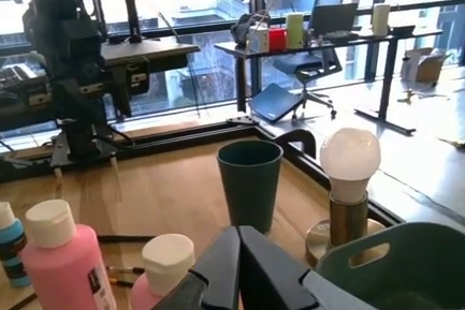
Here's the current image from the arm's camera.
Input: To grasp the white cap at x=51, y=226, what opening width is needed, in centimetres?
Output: 2.8 centimetres
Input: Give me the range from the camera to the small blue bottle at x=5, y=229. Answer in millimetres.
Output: 368 millimetres
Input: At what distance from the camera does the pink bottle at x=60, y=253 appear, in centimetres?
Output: 22.5 centimetres
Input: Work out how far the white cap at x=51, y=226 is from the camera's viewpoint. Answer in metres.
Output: 0.219 metres
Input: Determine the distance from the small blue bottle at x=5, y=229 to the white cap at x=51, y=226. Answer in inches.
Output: 7.5 inches
